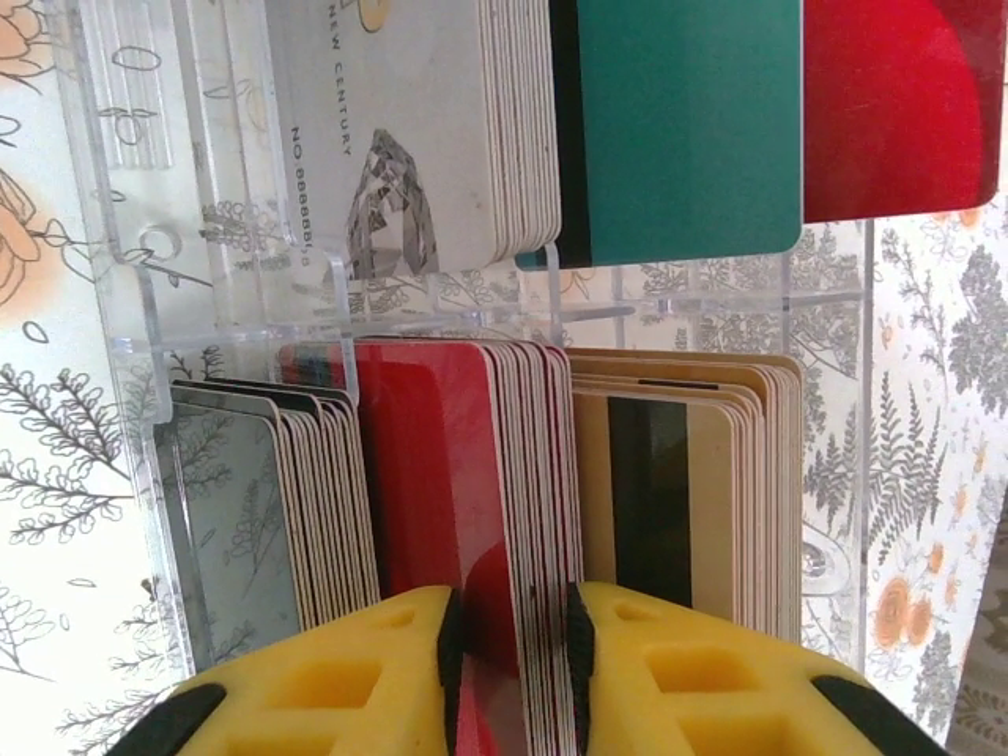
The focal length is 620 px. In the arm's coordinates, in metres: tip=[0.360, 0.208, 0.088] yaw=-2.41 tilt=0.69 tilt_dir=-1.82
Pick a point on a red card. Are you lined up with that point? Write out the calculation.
Red card: at (904, 74)
Spot straight below the gripper: (516, 611)
Error right in the image: about 0.044 m
Error up in the image: about 0.077 m
Image right, in the arm's axes = (cos(yaw), sin(yaw)) = (cos(-2.41), sin(-2.41)) = (-0.744, -0.668)
Image up, in the arm's axes = (-sin(yaw), cos(yaw)) = (0.668, -0.744)
Move = error right * image right + error up * image up = 0.044 * (-0.744, -0.668) + 0.077 * (0.668, -0.744) = (0.019, -0.087) m
Target = tip + move = (0.360, 0.208) + (0.019, -0.087) = (0.379, 0.121) m
Distance to move = sqrt(0.019^2 + (-0.087)^2) = 0.089 m
Lined up (within 0.02 m)? 0.089 >= 0.02, so no
